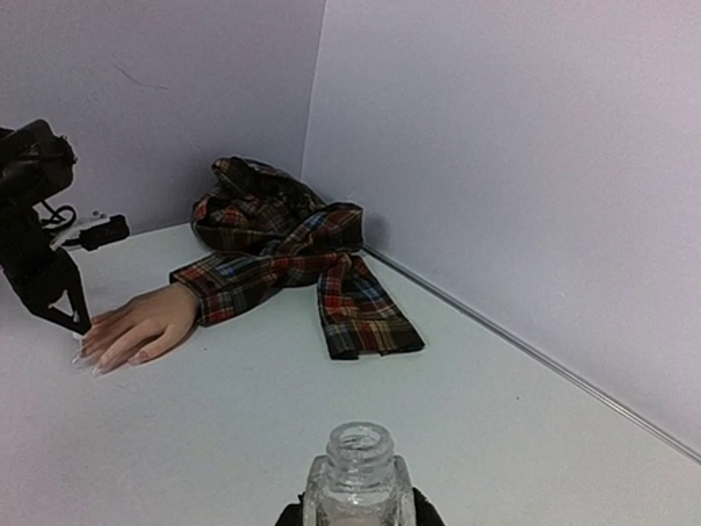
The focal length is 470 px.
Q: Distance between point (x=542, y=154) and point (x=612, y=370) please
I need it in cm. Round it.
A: 33
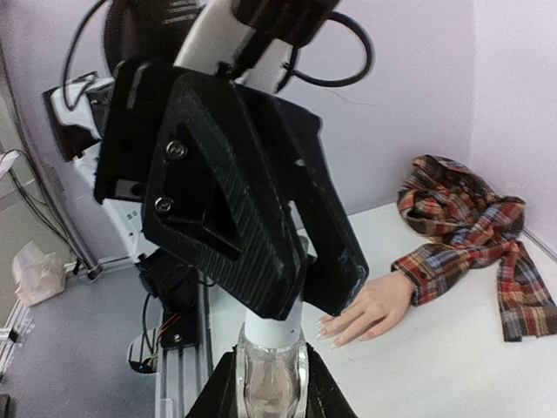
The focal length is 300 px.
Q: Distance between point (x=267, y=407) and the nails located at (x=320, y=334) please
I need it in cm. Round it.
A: 41
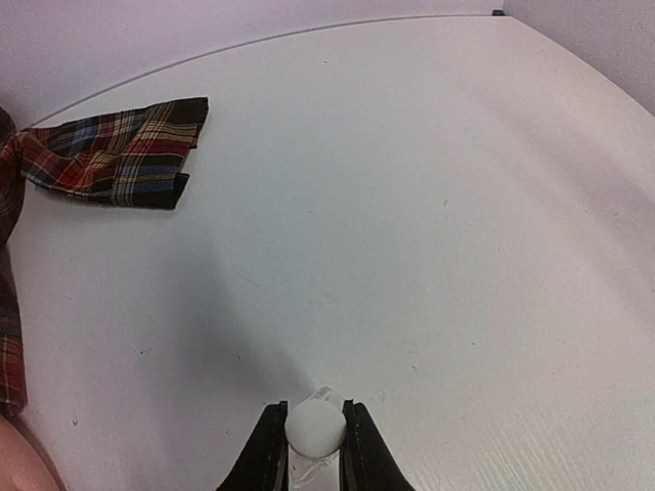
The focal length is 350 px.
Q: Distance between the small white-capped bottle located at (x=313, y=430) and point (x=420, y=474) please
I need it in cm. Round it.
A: 10
